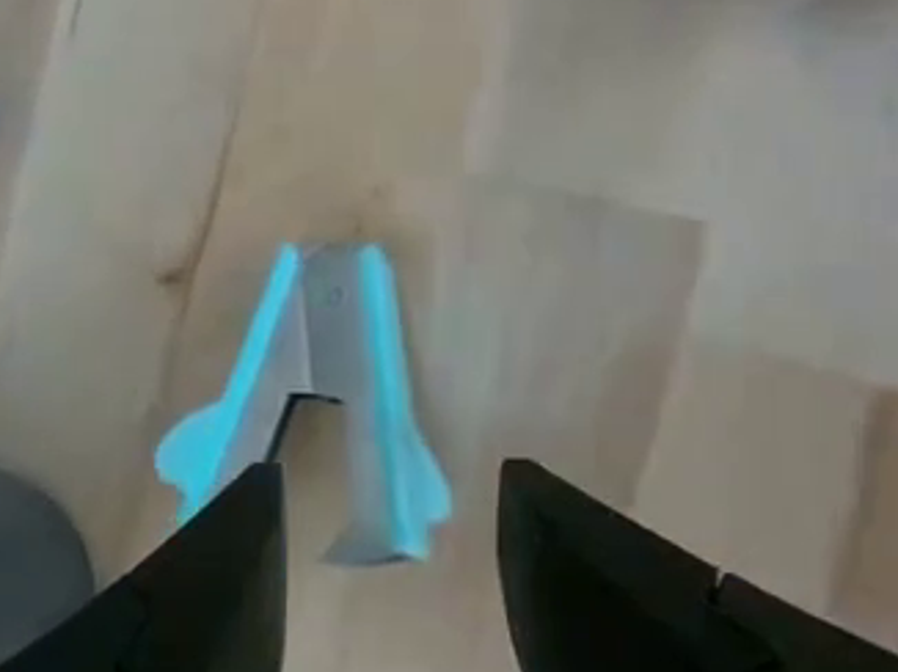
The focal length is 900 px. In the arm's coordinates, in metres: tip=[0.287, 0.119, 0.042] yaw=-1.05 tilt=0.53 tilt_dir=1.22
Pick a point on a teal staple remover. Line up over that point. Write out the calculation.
Teal staple remover: at (378, 364)
Where the gripper would land: (494, 477)
Error right in the picture ≈ -0.018 m
Error up in the picture ≈ 0.019 m
Picture right, in the arm's axes = (cos(yaw), sin(yaw)) = (cos(-1.05), sin(-1.05)) = (0.498, -0.867)
Picture up, in the arm's axes = (-sin(yaw), cos(yaw)) = (0.867, 0.498)
Move = error right × picture right + error up × picture up = -0.018 × (0.498, -0.867) + 0.019 × (0.867, 0.498) = (0.008, 0.025) m
New position = tip + move = (0.287, 0.119) + (0.008, 0.025) = (0.295, 0.144) m
Length of the move = √(0.008² + 0.025²) = 0.026 m
Lined up before the move (within 0.02 m)? 0.026 ≥ 0.02, so no
